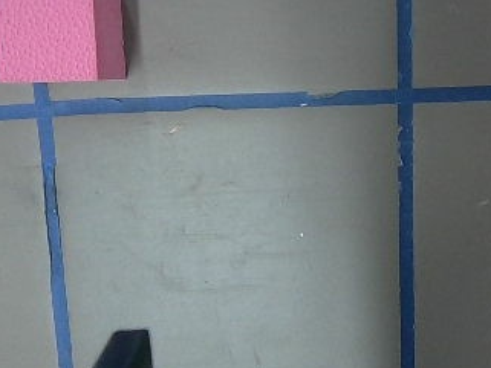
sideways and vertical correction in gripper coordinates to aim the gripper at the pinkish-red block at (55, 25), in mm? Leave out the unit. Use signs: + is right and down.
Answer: -166, -66
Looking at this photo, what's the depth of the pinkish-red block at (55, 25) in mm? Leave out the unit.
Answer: 409
